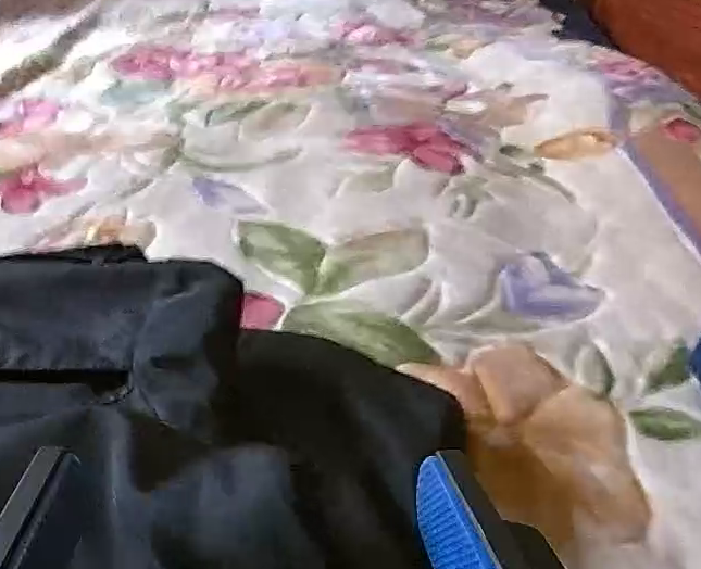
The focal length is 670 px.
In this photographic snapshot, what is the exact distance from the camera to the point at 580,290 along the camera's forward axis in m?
0.431

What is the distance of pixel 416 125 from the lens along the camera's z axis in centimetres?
67.6

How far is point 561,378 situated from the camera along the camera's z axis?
1.147ft

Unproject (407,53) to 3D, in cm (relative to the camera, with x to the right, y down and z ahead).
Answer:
(9.6, -36.0, 100.9)

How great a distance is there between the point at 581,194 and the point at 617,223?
5.2 cm

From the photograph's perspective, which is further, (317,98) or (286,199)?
(317,98)

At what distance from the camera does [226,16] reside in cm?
122.0

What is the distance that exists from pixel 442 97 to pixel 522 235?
35.3cm

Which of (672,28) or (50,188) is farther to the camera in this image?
(672,28)

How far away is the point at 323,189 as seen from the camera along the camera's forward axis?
53.9 centimetres

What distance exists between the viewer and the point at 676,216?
0.509 m

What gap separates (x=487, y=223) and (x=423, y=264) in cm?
8.4

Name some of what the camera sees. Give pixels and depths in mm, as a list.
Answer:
- floral blanket (311, 117): 684 mm

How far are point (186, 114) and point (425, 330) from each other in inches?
17.57

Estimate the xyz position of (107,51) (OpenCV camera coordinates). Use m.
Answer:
(-0.380, -0.376, 0.975)

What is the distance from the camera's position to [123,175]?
0.560 meters

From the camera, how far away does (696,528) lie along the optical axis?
0.262 metres

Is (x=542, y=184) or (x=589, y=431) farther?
(x=542, y=184)
